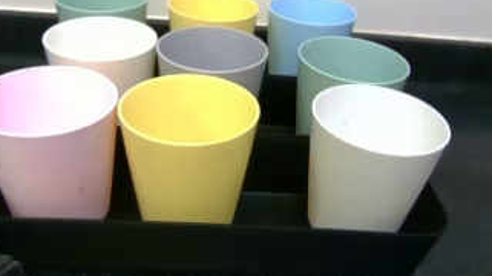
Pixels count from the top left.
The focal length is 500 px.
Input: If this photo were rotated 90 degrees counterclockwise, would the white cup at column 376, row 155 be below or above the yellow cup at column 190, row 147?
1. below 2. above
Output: 2
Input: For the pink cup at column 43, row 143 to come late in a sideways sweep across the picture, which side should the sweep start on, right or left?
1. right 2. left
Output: 1
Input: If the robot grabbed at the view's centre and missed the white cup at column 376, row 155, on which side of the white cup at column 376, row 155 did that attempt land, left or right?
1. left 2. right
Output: 1
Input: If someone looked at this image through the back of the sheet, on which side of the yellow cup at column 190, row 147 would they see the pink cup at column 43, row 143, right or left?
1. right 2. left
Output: 1
